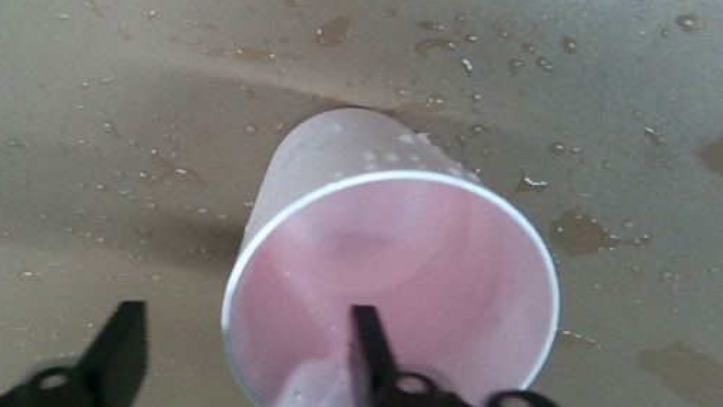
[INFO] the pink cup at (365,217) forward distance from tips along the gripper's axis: 4.7 centimetres
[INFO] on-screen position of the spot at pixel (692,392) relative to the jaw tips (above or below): below
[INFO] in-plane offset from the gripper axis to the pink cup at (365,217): right by 4.2 centimetres; up by 3.0 centimetres
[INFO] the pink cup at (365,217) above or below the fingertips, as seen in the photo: above
